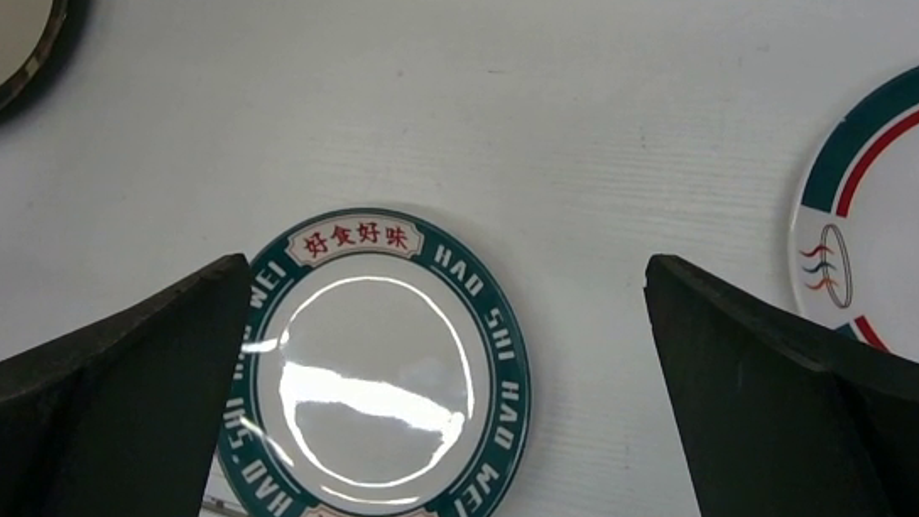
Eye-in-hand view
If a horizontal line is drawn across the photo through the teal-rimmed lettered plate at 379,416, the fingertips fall above it.
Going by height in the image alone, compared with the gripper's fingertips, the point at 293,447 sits lower.
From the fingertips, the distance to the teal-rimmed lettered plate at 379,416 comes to 10 inches.
